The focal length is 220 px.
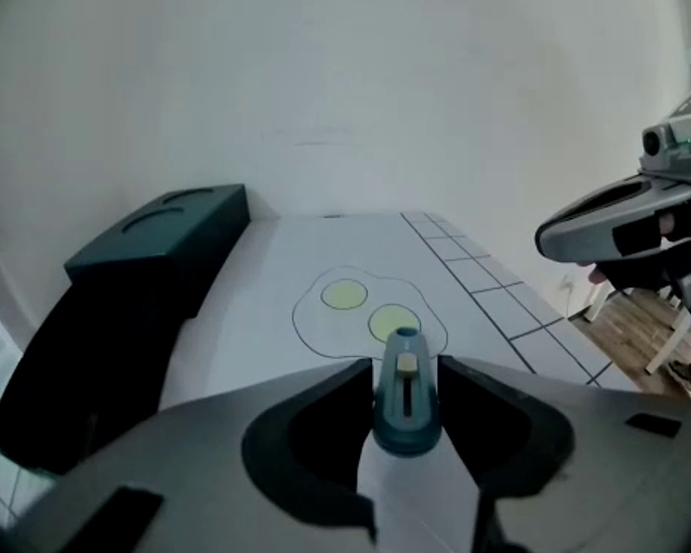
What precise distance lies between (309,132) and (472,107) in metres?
0.307

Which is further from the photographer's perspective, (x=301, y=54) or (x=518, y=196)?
(x=518, y=196)

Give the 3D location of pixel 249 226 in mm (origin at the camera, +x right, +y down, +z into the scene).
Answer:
(-164, -82, 374)

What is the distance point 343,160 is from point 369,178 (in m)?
0.057

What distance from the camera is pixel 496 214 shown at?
1.431 feet

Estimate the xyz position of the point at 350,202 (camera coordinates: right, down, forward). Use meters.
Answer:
(0.006, -0.135, 0.396)

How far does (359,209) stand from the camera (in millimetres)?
405

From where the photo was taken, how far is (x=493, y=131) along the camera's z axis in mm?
329

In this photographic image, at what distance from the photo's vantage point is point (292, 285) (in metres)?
0.242

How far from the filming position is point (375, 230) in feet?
1.139

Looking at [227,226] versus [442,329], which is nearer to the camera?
[442,329]

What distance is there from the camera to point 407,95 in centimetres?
29.6

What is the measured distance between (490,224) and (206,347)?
56.3 centimetres

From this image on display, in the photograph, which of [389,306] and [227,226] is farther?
[227,226]

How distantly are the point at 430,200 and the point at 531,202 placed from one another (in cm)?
30.7

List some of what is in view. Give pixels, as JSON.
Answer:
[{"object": "knife", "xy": [408, 414]}]

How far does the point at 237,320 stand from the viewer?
0.661 ft

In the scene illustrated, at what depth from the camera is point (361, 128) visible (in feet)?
1.069
